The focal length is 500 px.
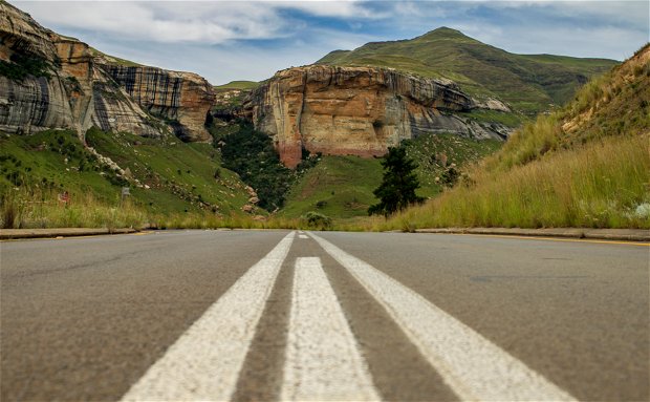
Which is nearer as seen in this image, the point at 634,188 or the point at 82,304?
the point at 82,304

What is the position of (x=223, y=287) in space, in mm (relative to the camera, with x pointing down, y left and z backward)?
(551, 648, -3195)

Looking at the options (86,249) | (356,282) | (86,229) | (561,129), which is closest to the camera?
(356,282)

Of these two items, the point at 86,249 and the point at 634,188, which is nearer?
the point at 86,249

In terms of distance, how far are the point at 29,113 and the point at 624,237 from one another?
8644cm

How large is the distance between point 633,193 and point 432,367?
831cm

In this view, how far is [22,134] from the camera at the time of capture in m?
74.2

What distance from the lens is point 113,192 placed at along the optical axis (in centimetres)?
7119

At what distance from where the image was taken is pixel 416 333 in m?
1.90

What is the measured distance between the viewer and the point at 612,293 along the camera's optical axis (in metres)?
2.91

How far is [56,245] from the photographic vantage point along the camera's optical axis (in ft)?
23.9

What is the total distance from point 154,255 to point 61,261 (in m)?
1.08

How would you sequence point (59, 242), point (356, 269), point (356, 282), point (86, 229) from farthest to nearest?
point (86, 229) → point (59, 242) → point (356, 269) → point (356, 282)

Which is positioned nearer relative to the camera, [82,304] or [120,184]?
[82,304]

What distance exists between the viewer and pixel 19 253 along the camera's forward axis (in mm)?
5816

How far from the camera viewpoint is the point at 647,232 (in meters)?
7.04

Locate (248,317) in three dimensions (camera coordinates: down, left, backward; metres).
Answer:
(0.51, 0.33, -2.18)

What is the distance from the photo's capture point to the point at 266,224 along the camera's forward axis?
26359 millimetres

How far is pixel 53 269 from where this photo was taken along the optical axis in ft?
13.9

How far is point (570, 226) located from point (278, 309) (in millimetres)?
8647

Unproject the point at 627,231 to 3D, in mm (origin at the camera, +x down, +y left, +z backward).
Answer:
(457, -4544, -7496)

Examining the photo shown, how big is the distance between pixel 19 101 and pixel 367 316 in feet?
288

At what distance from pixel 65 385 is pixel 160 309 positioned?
1119 millimetres
